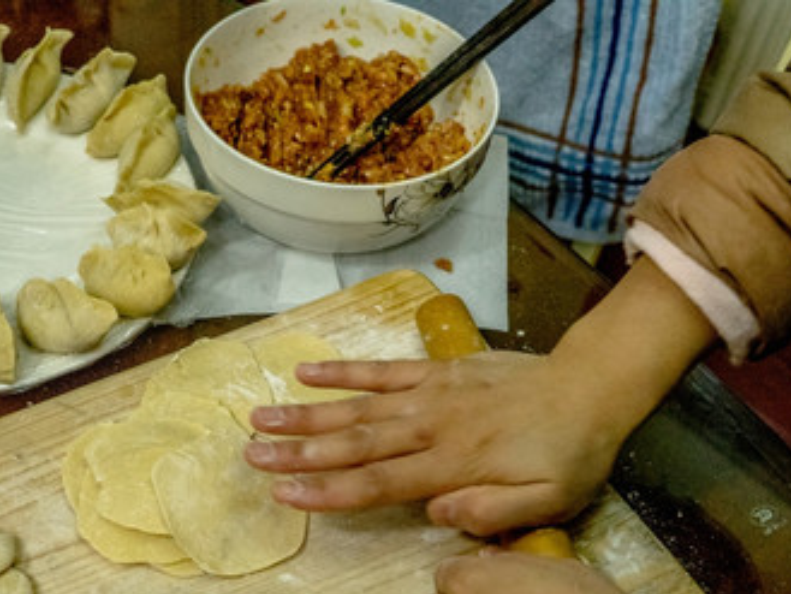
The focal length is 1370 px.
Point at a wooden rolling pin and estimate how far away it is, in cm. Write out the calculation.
Location: (462, 342)
Opposite edges: (433, 299), (546, 554)
Span in the image = √((546 − 433)² + (554 − 299)²) = 279 px
True span ≈ 15.2 cm
Depth = focal length × true span ÷ span in the image = 1370 × 15.2 ÷ 279 = 74.6 cm
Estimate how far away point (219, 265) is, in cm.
83.4
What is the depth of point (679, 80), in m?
1.00
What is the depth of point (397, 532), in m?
0.70
